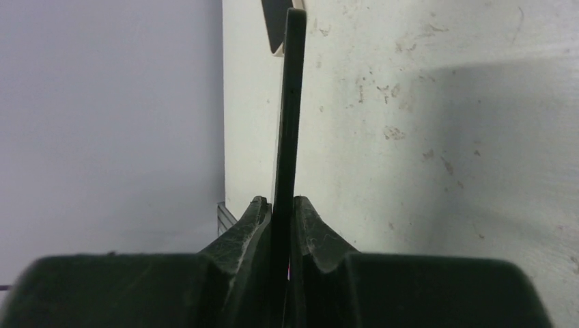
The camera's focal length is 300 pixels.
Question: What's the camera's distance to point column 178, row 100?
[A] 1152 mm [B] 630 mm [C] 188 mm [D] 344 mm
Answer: B

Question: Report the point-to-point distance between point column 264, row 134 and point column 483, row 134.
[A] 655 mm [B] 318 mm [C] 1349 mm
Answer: B

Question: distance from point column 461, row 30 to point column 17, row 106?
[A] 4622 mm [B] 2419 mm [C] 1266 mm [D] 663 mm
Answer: D

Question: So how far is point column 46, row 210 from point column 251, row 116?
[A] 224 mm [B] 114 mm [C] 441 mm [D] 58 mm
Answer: C

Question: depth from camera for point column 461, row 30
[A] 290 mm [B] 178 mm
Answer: B

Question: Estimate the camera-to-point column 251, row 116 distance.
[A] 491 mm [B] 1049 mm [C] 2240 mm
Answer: A

